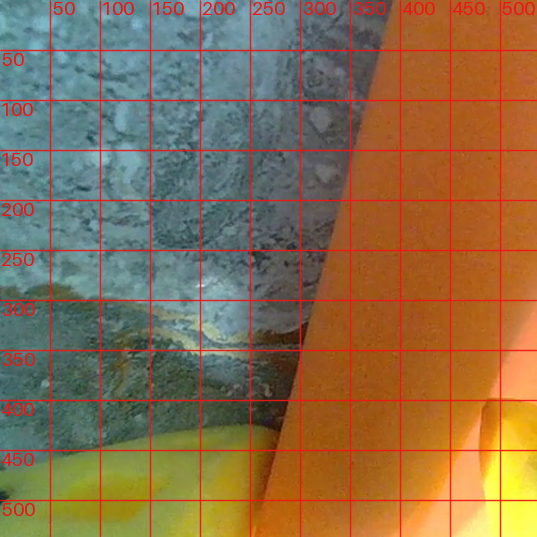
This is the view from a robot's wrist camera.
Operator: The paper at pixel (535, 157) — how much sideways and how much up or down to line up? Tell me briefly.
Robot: Approximately 2 centimetres to the right and 5 centimetres up.
